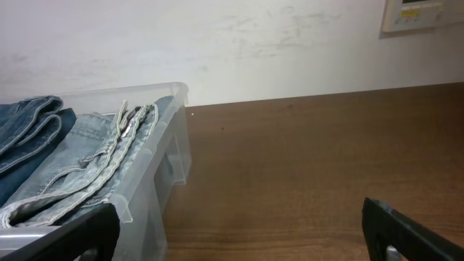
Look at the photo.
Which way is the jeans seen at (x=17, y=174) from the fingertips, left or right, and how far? 25.0 centimeters to the left.
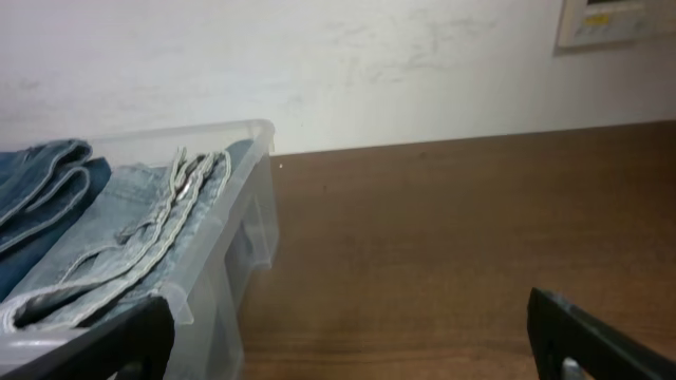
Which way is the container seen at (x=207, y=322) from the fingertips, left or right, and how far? 7.9 centimeters to the left.
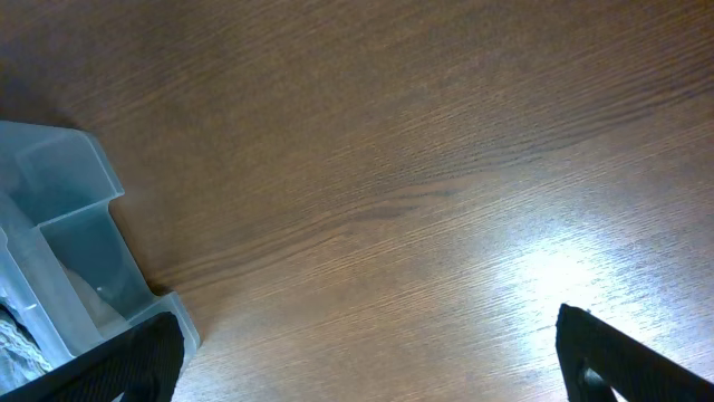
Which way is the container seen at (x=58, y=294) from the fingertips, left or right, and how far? 18.7 centimeters to the left.
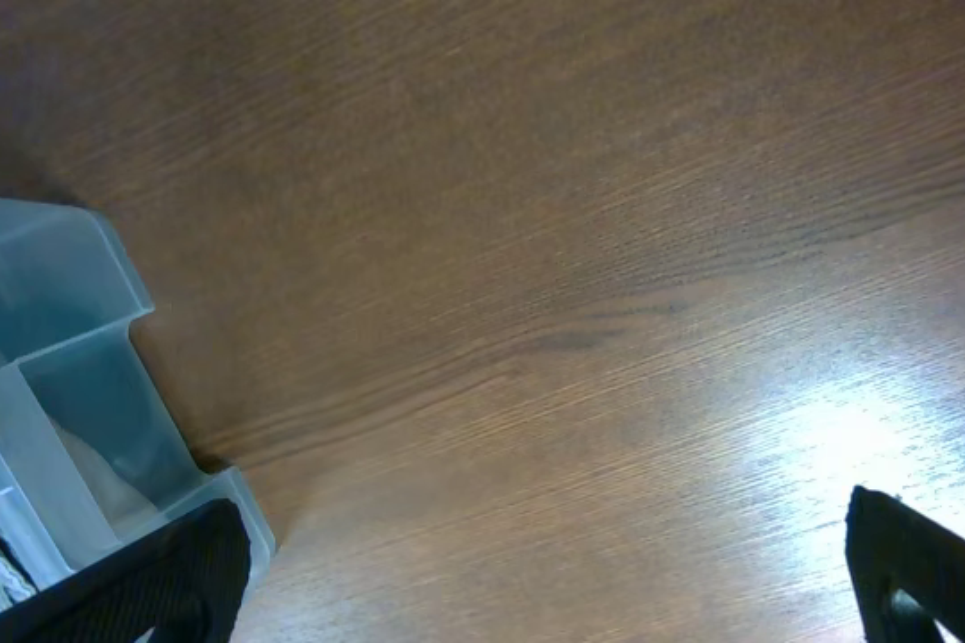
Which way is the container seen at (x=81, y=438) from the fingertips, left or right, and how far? 21.3 centimeters to the left.
